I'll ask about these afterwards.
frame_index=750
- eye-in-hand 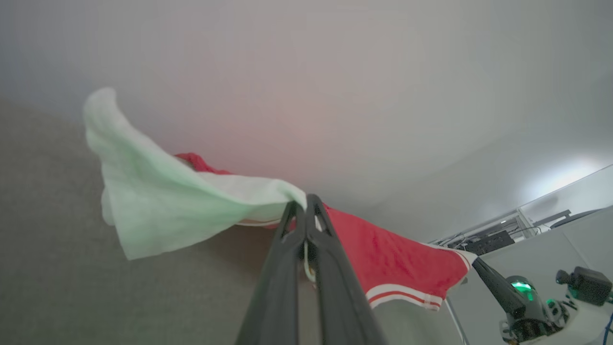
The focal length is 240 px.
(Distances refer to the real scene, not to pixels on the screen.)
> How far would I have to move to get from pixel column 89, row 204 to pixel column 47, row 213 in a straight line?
3 centimetres.
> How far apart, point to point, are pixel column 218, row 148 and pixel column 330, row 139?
19 centimetres.
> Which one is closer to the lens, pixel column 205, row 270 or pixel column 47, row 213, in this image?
Pixel column 47, row 213.
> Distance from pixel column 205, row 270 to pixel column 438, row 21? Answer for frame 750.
39 centimetres.
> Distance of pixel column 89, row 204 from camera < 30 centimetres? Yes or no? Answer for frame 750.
Yes.
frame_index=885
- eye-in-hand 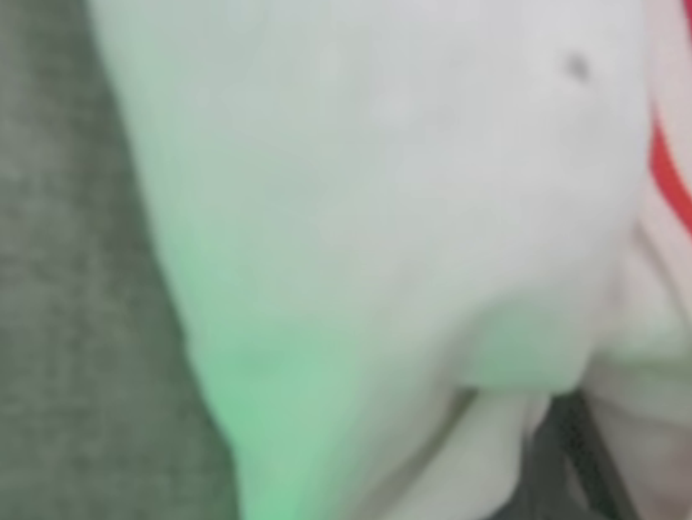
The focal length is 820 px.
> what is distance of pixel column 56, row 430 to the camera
7 centimetres.
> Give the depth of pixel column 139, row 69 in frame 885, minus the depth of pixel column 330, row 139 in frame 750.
-34 centimetres.
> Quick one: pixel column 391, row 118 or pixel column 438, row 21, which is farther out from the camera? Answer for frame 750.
Pixel column 391, row 118.
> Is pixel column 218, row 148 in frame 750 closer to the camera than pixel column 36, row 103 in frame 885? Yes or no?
No.
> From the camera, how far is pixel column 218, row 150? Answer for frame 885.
7 centimetres.
